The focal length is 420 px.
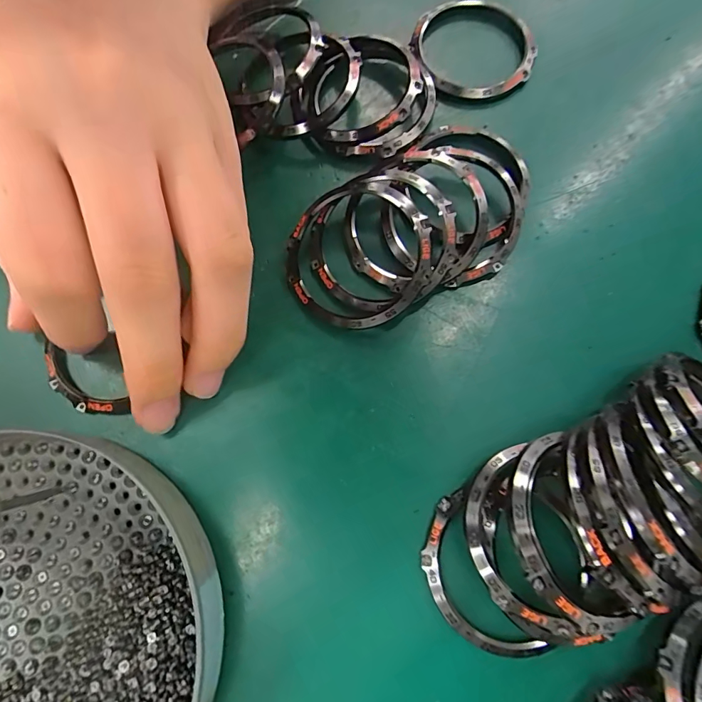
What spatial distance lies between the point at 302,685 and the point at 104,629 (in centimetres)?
6.2

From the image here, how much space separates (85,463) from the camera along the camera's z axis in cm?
12.4

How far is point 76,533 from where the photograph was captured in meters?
0.119

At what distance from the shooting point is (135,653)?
0.352ft

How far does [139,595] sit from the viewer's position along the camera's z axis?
4.43 inches

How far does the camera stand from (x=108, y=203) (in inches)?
3.82

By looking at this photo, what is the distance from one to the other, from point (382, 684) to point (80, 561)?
0.094 metres

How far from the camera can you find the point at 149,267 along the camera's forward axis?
10.1cm

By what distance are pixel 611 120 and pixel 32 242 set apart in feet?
0.848

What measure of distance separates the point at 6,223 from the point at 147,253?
0.030m

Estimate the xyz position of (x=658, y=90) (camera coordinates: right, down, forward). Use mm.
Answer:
(123, -104, 167)

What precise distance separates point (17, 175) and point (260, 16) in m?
0.127

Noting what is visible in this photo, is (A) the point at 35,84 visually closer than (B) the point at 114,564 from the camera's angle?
Yes

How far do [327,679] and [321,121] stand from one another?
0.189 metres

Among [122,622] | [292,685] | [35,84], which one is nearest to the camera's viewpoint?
[35,84]

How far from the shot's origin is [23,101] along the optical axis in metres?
0.089

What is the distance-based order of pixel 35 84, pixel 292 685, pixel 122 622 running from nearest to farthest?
1. pixel 35 84
2. pixel 122 622
3. pixel 292 685

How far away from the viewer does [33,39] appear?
0.301ft

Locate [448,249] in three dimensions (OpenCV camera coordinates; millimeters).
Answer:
(31, -32, 131)

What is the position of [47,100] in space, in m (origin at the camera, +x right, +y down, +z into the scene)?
(-0.066, -0.054, 0.090)

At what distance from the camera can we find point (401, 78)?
16.0cm

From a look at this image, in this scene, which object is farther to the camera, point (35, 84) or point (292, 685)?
point (292, 685)

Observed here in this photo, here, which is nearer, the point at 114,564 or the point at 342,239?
the point at 114,564
